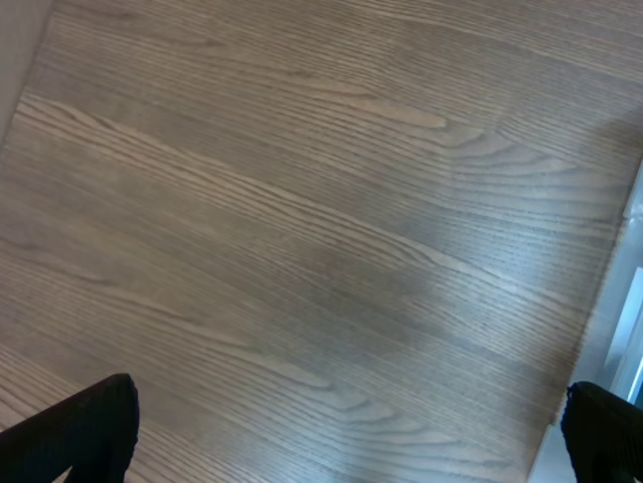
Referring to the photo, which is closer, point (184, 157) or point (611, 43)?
point (611, 43)

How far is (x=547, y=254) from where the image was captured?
39.3 cm

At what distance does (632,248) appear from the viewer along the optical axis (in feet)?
1.227

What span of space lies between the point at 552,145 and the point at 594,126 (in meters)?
0.041

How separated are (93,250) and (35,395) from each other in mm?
178

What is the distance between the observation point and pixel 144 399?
48.2 centimetres

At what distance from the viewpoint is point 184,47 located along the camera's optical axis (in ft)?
1.598

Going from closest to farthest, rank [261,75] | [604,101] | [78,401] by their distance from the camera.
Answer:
[78,401]
[604,101]
[261,75]

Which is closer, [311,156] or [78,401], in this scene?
[78,401]

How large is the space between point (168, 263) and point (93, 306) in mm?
102

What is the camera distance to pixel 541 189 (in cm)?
39.7

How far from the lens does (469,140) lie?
16.29 inches

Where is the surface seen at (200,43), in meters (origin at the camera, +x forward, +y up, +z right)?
(0.483, 0.215, -0.131)

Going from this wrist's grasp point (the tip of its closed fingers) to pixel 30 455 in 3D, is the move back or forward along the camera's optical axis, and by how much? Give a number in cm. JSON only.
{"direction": "back", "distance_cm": 2.7}

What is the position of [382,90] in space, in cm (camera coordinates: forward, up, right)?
(43.5, 15.2, 6.2)

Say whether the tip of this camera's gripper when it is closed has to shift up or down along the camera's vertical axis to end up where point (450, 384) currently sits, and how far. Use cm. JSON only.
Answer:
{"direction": "down", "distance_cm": 10.3}

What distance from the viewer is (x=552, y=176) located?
0.395 metres

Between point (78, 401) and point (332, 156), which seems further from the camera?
point (332, 156)

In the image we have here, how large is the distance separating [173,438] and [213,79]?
38.5cm

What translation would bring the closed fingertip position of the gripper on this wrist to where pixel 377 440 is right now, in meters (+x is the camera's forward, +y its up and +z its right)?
(0.328, -0.162, 0.049)

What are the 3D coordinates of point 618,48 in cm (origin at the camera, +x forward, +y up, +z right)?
(38.5, 18.1, 27.9)

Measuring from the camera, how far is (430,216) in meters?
0.419

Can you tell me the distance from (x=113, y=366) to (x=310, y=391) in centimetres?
22.2

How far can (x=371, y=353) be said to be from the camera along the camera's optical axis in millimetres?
428

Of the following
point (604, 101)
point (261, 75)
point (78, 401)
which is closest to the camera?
point (78, 401)

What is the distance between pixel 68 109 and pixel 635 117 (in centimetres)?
59.6

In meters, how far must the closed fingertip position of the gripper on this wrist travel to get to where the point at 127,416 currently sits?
0.048
